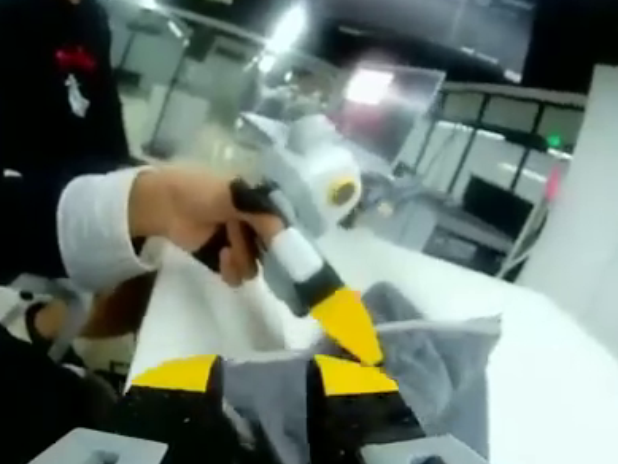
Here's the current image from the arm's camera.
camera-to-surface at (359, 85) distance: 805 millimetres
camera-to-surface at (405, 212) distance: 2289 millimetres
camera-to-surface at (231, 329) distance: 260 millimetres
camera-to-surface at (420, 293) distance: 523 millimetres
camera-to-surface at (197, 302) distance: 271 millimetres
